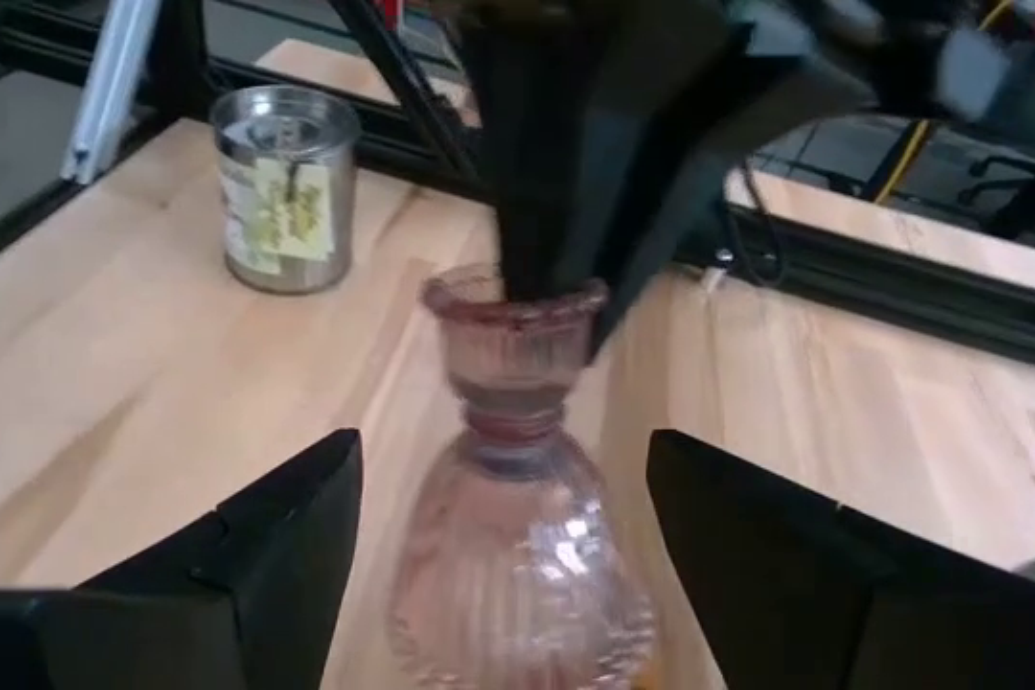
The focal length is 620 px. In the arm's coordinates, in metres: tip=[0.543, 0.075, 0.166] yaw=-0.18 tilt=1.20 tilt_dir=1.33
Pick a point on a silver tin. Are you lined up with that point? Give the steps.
Silver tin: pixel (286, 127)
Spot straight below the gripper: (484, 550)
Error right in the picture ~ -0.091 m
Error up in the picture ~ 0.241 m
Picture right, in the arm's axes = (cos(yaw), sin(yaw)) = (cos(-0.18), sin(-0.18)) = (0.984, -0.179)
Picture up, in the arm's axes = (-sin(yaw), cos(yaw)) = (0.179, 0.984)
Move = error right * picture right + error up * picture up = -0.091 * (0.984, -0.179) + 0.241 * (0.179, 0.984) = (-0.046, 0.253) m
Target = tip + move = (0.543, 0.075) + (-0.046, 0.253) = (0.497, 0.328) m
Distance to move = sqrt((-0.046)**2 + 0.253**2) = 0.257 m
Lined up (within 0.02 m)? 0.257 >= 0.02, so no
